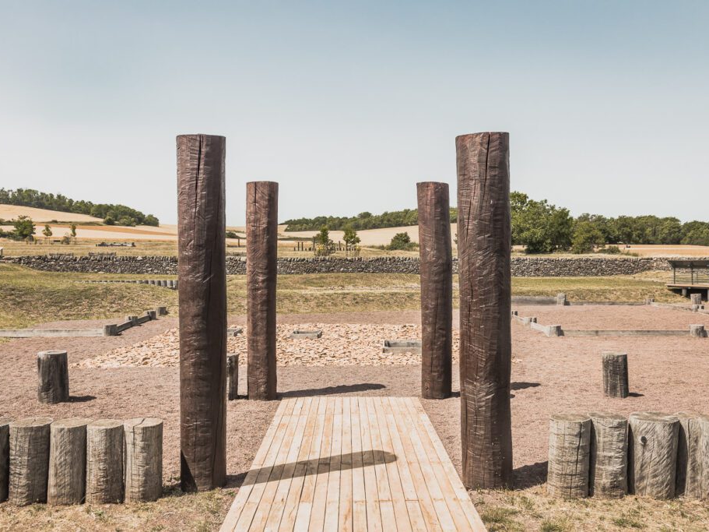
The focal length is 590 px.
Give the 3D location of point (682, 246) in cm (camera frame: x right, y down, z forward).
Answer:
(4075, -241, 7311)

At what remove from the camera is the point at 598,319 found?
22.6m

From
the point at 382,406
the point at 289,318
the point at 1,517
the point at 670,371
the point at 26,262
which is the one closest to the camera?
the point at 1,517

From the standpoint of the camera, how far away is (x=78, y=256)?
4445cm

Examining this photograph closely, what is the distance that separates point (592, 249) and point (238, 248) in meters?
42.8

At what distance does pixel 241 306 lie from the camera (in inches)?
1067

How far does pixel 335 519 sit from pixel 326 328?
15.0 m

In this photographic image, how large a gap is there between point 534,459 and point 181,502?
4.09 meters

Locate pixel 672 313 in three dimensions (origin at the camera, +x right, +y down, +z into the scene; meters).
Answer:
(12.92, 1.93, 23.91)

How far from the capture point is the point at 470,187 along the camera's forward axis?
594cm

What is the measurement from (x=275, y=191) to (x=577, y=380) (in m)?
7.14

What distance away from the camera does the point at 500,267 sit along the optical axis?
590 cm

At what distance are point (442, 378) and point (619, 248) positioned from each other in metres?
69.3

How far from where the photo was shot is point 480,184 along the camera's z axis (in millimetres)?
5888

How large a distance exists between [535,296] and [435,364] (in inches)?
893

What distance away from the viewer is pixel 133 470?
5789 millimetres

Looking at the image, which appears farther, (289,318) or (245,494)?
(289,318)

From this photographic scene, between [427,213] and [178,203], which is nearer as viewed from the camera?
[178,203]

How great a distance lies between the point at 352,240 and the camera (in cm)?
6078

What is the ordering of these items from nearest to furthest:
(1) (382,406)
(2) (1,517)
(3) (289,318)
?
(2) (1,517), (1) (382,406), (3) (289,318)

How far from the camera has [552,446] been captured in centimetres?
596

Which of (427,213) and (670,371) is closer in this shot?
(427,213)

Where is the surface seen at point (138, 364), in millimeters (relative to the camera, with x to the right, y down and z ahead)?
(-5047, 2306, 13768)
